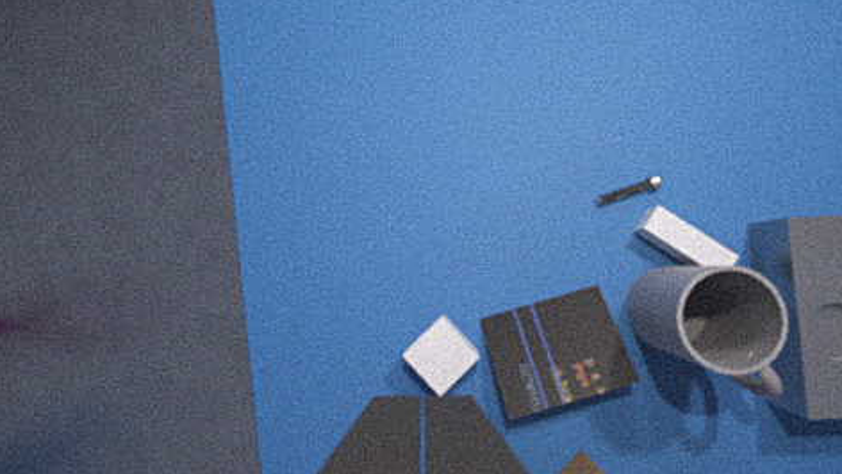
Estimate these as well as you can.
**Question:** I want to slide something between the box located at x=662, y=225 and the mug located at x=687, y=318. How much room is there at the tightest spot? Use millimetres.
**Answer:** 5 millimetres.

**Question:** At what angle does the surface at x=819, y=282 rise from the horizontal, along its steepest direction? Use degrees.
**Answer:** 0 degrees.

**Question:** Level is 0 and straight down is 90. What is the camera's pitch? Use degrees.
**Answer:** 85 degrees.

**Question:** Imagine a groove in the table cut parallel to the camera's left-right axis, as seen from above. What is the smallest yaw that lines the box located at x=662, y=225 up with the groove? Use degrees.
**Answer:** 34 degrees.

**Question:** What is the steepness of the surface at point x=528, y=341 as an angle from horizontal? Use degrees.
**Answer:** 27 degrees.

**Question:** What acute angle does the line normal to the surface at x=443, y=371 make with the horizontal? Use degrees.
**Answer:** 90 degrees.

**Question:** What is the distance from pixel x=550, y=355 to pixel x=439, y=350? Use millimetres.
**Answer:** 87 millimetres.

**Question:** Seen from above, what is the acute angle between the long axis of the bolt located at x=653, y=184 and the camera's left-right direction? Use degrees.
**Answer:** 19 degrees.

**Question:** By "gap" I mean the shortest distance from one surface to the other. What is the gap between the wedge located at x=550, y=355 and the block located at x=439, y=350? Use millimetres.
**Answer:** 8 millimetres.

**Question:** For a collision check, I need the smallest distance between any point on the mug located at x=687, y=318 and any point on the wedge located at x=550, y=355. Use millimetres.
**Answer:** 14 millimetres.

